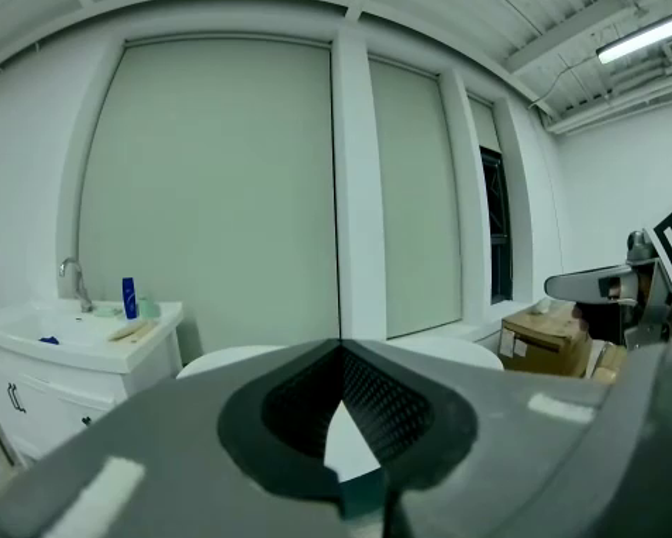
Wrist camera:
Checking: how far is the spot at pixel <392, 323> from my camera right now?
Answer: 132.9 cm.
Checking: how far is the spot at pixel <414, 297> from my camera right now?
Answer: 137.0 cm.
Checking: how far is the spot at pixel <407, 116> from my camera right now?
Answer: 127.0 cm.
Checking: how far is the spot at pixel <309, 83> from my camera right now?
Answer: 104.5 cm.
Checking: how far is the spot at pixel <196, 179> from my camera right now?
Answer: 94.3 cm.
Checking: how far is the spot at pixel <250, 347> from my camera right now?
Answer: 90.7 cm.
